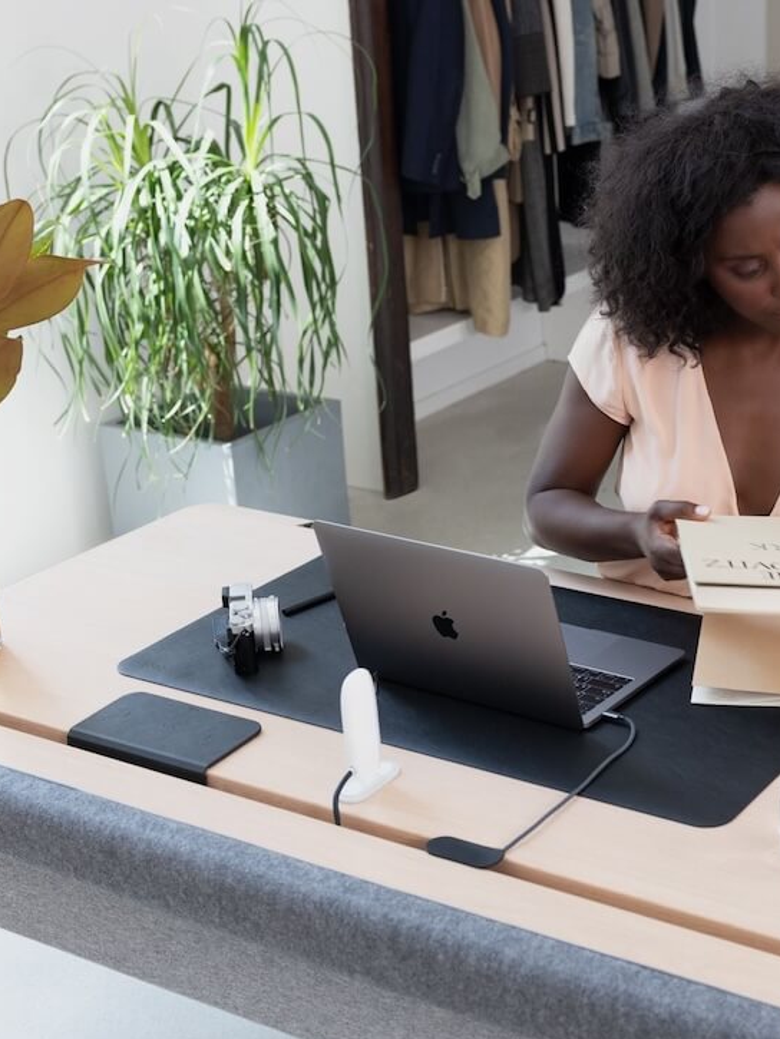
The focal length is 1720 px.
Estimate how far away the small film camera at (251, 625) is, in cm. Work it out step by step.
Opposite edges: (245, 583), (245, 677)
Actual span across the line of sight ≈ 9.8 cm
Apparent span = 677 - 583 = 94 px
Distance from the camera = focal length × actual span / apparent span = 1720 × 9.8 / 94 = 179.3 cm
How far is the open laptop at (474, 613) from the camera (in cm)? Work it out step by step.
Opposite edges: (327, 569), (683, 659)
Actual span across the line of sight ≈ 34.8 cm
Apparent span = √((683 - 327)² + (659 - 569)²) = 367 px
Distance from the camera = focal length × actual span / apparent span = 1720 × 34.8 / 367 = 163.1 cm
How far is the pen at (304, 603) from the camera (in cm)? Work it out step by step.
Opposite edges: (281, 615), (335, 593)
Actual span across the line of sight ≈ 6.4 cm
Apparent span = √((335 - 281)² + (615 - 593)²) = 58 px
Distance from the camera = focal length × actual span / apparent span = 1720 × 6.4 / 58 = 189.8 cm
